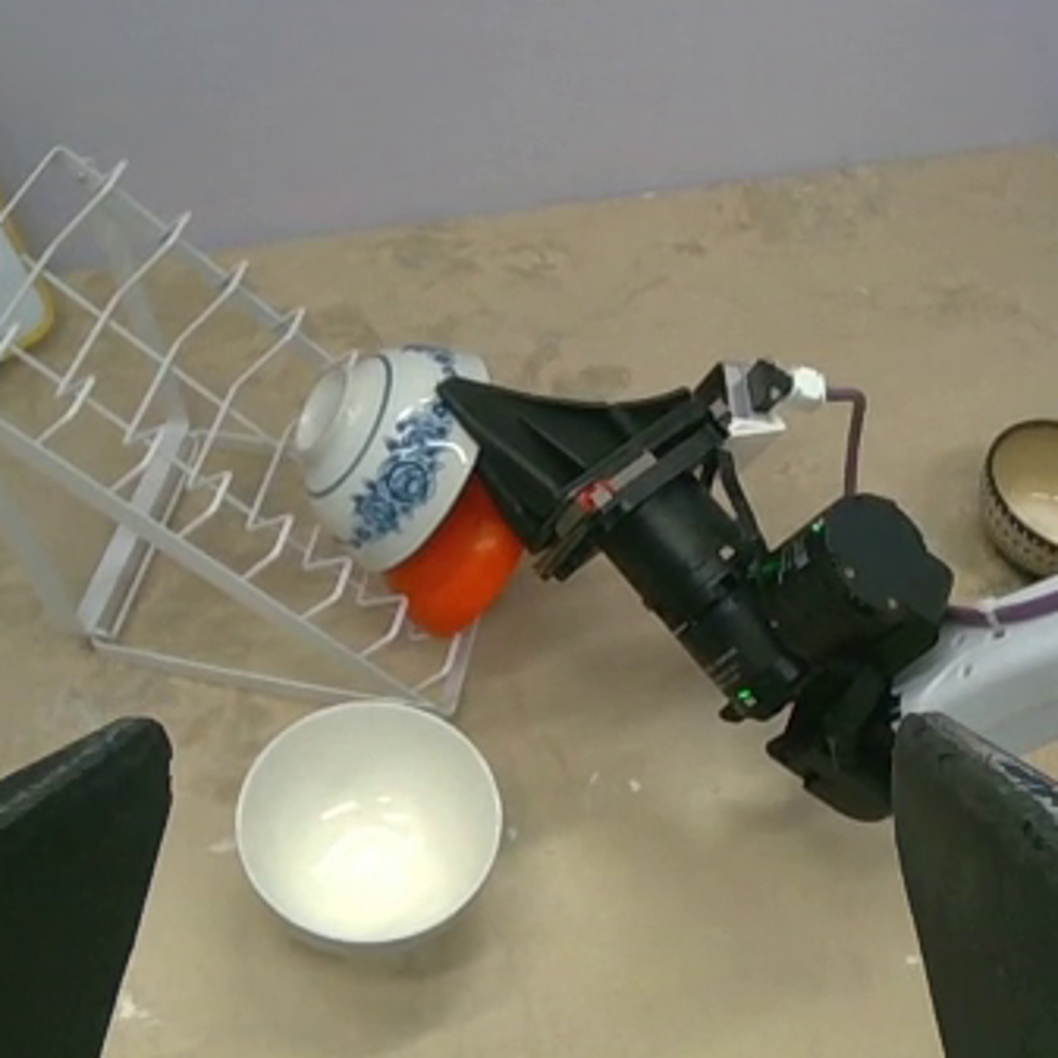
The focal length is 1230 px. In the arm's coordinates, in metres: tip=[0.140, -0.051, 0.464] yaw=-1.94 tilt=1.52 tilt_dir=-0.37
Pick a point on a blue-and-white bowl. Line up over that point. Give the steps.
Blue-and-white bowl: pixel (381, 447)
Where the gripper would land: below the picture
Error right in the picture ≈ -0.047 m
Error up in the picture ≈ 0.304 m
Picture right, in the arm's axes = (cos(yaw), sin(yaw)) = (cos(-1.94), sin(-1.94)) = (-0.361, -0.933)
Picture up, in the arm's axes = (-sin(yaw), cos(yaw)) = (0.933, -0.361)
Move = error right * picture right + error up * picture up = -0.047 * (-0.361, -0.933) + 0.304 * (0.933, -0.361) = (0.301, -0.066) m
New position = tip + move = (0.140, -0.051) + (0.301, -0.066) = (0.441, -0.117) m
Length of the move = sqrt(0.301^2 + (-0.066)^2) = 0.308 m
Lined up before the move (within 0.02 m)? 0.308 >= 0.02, so no
